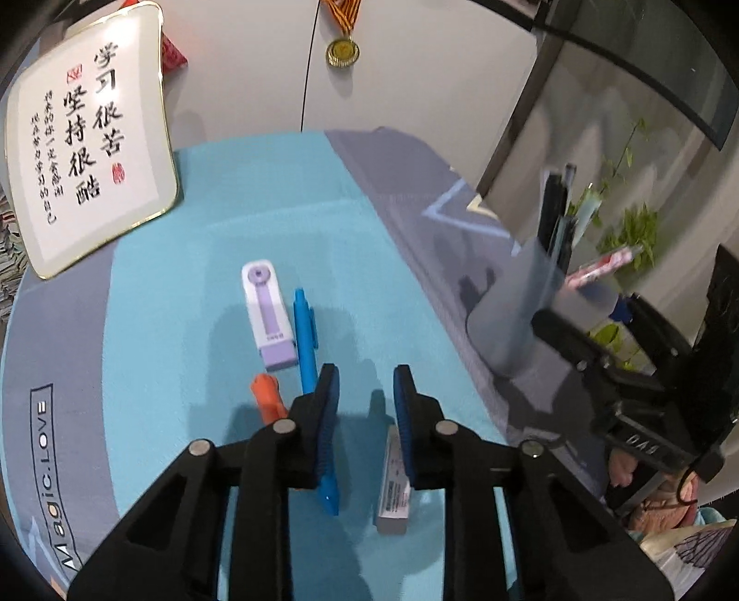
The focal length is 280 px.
| which nearer the surface at <182, 190> vs the surface at <381, 517> | The surface at <381, 517> |
| the surface at <549, 252> depth | 124 mm |
| measured distance the surface at <381, 517> to the surface at <182, 190> | 326 mm |
| the surface at <480, 281> z distance from camera | 238 mm |
| camera-to-surface at <206, 251> distance | 197 mm |
| camera range to the surface at <350, 101> | 471 mm |
| camera-to-surface at <291, 482> distance | 65 mm |
| distance from the surface at <480, 281> to the surface at <206, 251> | 233 mm |
